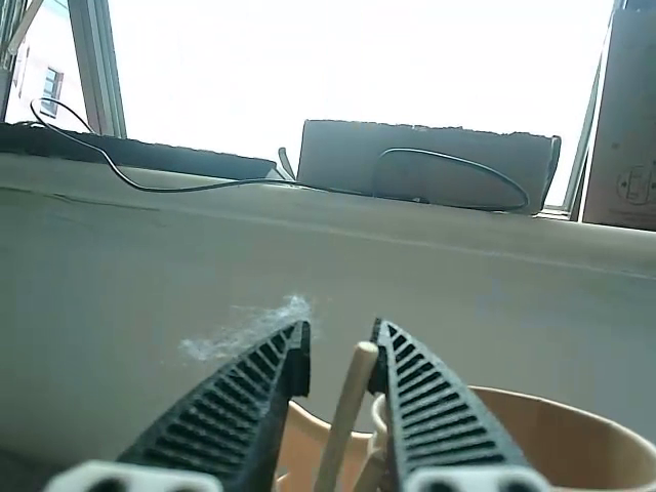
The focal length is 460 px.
From where this photo was taken, how far away is the point at (492,259)? Answer in a sentence.
=> The point at (492,259) is at a depth of 12.7 in.
Kindly provide the distance between the point at (52,55) and the point at (492,259). Answer in a sentence.
=> In the real scene, the point at (52,55) and the point at (492,259) are separated by 29.5 in, point to point.
From where the camera is, is the point at (439,32) the more distant one compared to the point at (73,303)?
=> yes
Quick one: depth of the point at (52,55)? Answer in a sentence.
=> The point at (52,55) lies at roughly 28.4 in from the camera.
